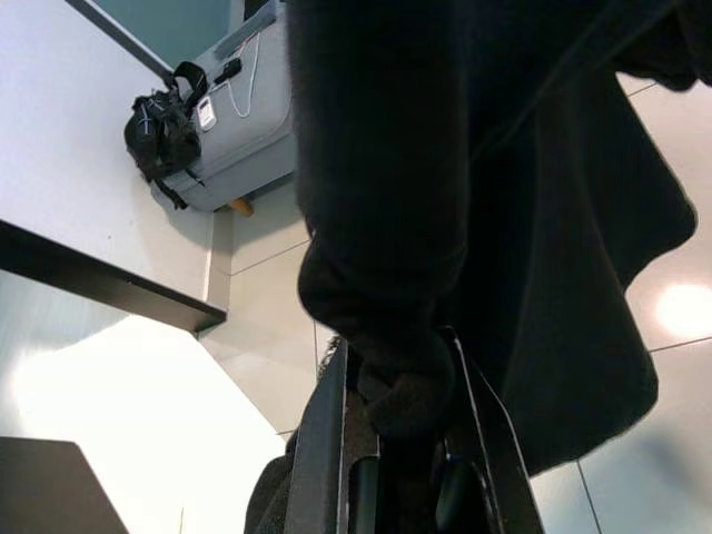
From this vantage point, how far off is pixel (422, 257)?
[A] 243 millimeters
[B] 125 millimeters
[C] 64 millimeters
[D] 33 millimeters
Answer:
C
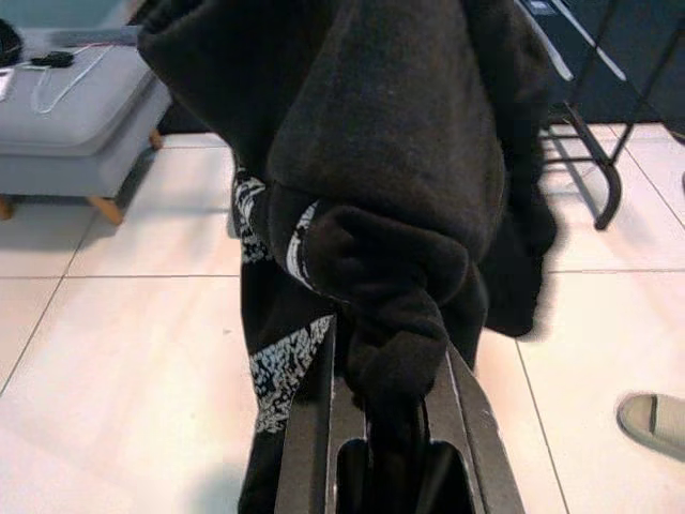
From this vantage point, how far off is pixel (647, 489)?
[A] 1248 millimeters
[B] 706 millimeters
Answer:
B
